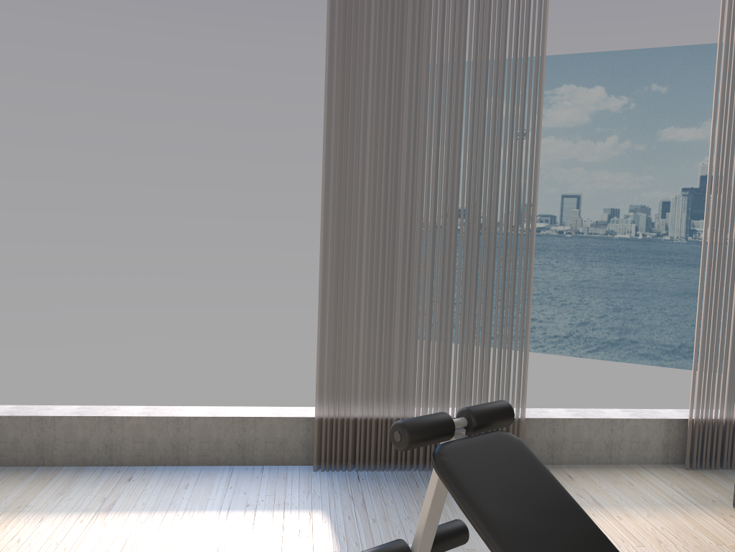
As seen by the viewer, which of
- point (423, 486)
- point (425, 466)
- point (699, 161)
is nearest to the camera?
point (423, 486)

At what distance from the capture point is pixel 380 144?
3.18m

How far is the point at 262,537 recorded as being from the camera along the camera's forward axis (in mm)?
2573

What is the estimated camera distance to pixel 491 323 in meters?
3.33

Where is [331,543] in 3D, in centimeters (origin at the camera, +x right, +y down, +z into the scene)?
(-15, 107, 255)

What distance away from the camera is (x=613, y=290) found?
30.5 meters

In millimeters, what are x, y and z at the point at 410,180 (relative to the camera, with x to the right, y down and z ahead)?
(215, -478, 3199)

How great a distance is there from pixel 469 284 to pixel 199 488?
5.44 ft

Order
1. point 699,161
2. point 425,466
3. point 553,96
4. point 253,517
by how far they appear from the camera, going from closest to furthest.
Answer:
point 253,517, point 425,466, point 699,161, point 553,96

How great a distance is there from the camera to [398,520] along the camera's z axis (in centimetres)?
277

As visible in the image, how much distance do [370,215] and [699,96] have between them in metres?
30.4

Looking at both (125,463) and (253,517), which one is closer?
(253,517)

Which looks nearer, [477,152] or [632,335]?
[477,152]

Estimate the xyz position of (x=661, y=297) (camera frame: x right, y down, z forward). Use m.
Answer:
(13.72, 0.99, 29.72)

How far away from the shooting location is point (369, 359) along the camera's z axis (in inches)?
130

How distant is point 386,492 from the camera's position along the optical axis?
305 cm

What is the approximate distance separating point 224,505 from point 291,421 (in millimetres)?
596

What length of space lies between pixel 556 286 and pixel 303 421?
98.2 ft

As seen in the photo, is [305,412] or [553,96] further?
[553,96]

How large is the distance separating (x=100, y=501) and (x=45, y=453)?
0.57 meters

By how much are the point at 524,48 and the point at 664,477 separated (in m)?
2.35

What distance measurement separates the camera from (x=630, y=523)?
2.82 meters

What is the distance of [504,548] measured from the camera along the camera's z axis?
4.91ft
